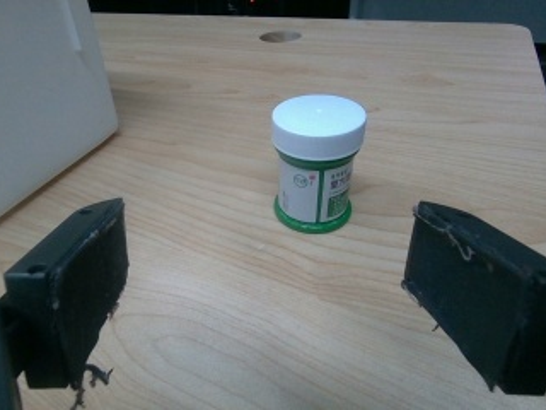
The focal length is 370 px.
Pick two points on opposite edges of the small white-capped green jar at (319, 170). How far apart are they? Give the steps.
Real size ≈ 6.4 cm
Opposite edges: (319, 94), (319, 231)
Size in pixels = 231 - 94 = 137 px
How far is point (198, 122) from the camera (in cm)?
28.4
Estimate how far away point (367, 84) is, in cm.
31.0
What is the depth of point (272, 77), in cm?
34.1
